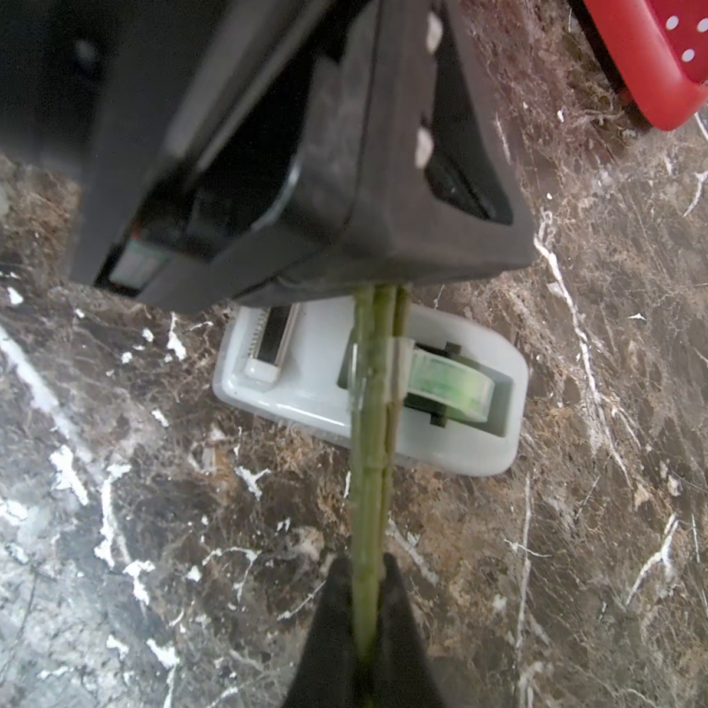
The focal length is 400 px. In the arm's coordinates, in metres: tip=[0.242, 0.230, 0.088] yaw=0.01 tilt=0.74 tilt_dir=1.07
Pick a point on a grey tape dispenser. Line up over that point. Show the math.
Grey tape dispenser: pixel (307, 393)
Where the gripper would land: (288, 513)
Error right in the picture: about -0.004 m
Error up in the picture: about 0.043 m
Picture right, in the arm's axes = (cos(yaw), sin(yaw)) = (cos(0.01), sin(0.01)) = (1.000, 0.010)
Picture up, in the arm's axes = (-sin(yaw), cos(yaw)) = (-0.010, 1.000)
Move = error right * picture right + error up * picture up = -0.004 * (1.000, 0.010) + 0.043 * (-0.010, 1.000) = (-0.004, 0.043) m
Goal = tip + move = (0.242, 0.230) + (-0.004, 0.043) = (0.238, 0.273) m
Distance to move = sqrt((-0.004)^2 + 0.043^2) = 0.043 m
Lined up already (within 0.02 m)? 0.043 >= 0.02, so no
